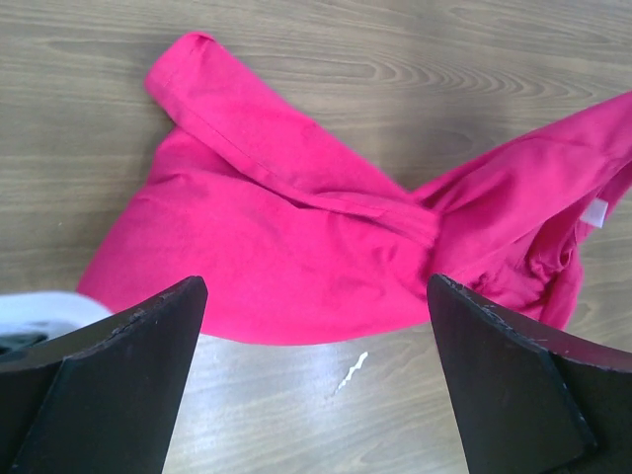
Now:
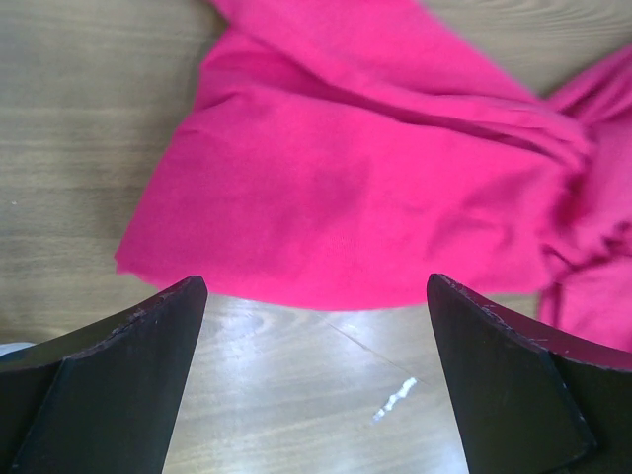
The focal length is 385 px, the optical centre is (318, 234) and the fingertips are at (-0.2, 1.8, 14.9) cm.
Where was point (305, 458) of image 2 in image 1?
[286, 425]
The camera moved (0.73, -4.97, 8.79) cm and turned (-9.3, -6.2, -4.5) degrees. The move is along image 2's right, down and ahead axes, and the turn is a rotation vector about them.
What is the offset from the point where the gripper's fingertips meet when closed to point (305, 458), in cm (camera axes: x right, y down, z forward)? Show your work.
Same point in image 1: (286, 425)
Lens distortion: small
Corrected for the turn = (286, 425) rotated by (9.3, 6.2, 4.5) degrees = (317, 350)
Disparity in y = 350 - 458 = -108 px
Pixels from centre = 350 - 234 = 116 px
Depth = (focal length · move down - pixels from centre · move ahead) / disparity = (385 · (-4.97) - 116 · 8.79) / (-108) = (-1913.45 - 1019.64) / (-108) = -2933.09 / (-108) = 27.2 cm
Right of the camera ≈ -0.9 cm
Down from the camera ≈ 16.3 cm
Offset = (right, down, depth) - fingertips = (-0.9, 16.3, 27.2) - (-0.2, 1.8, 14.9) = (-0.7, 14.5, 12.3) cm
Would closing now pinch that exact spot? no
